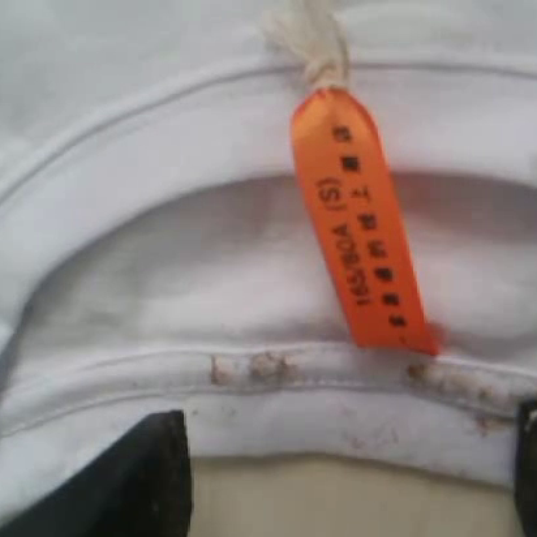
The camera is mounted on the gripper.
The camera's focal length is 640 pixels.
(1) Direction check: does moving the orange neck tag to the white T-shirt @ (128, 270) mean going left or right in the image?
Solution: left
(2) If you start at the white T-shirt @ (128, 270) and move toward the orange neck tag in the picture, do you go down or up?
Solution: up
